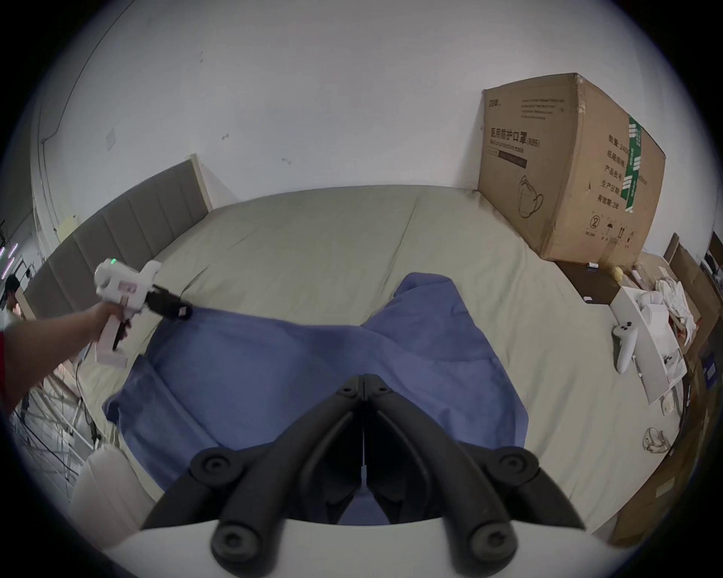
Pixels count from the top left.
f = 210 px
| shallower of point [493, 322] and point [258, 115] | point [493, 322] |
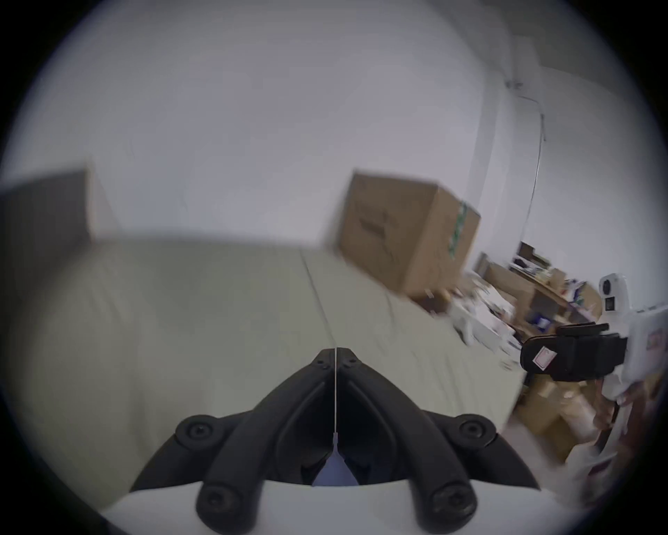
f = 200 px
| shallower of point [206, 249] and point [471, 144] | point [206, 249] |
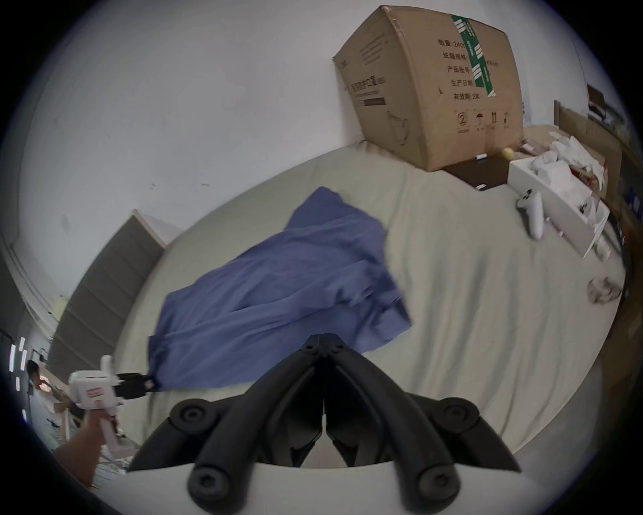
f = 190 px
| shallower of point [172, 269] and point [296, 302] | point [296, 302] |
